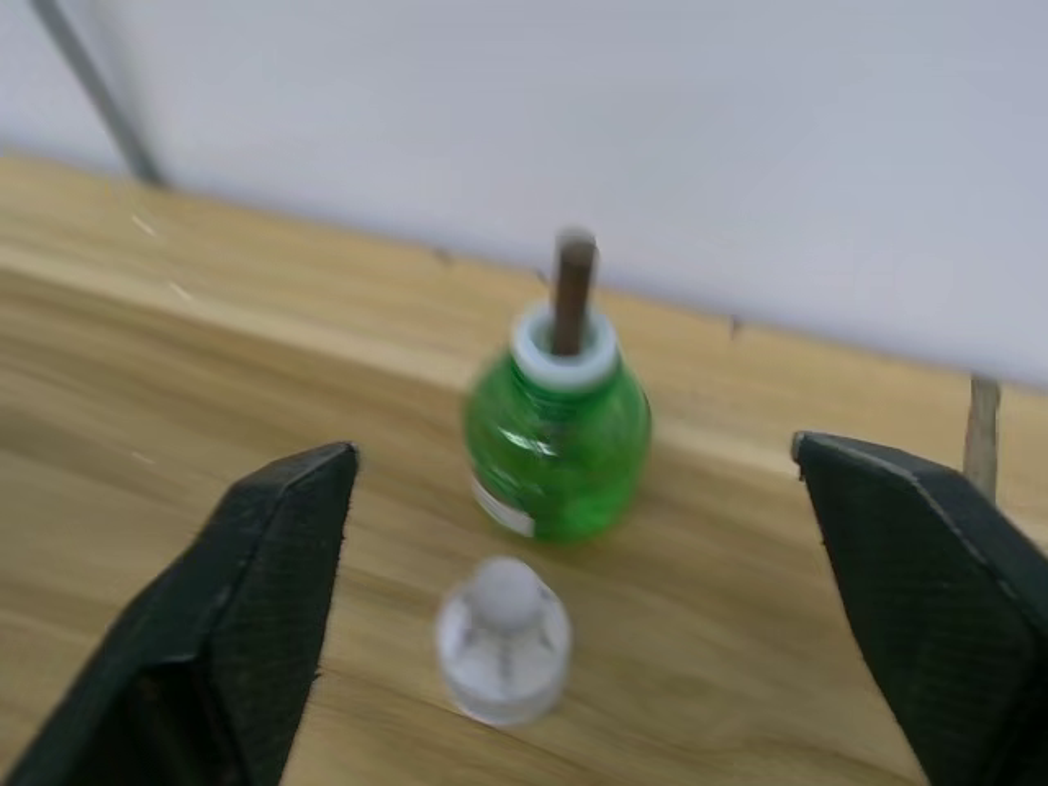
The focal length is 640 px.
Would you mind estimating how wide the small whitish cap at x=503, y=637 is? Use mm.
around 28 millimeters
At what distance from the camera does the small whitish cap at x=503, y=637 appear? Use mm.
around 124 millimeters
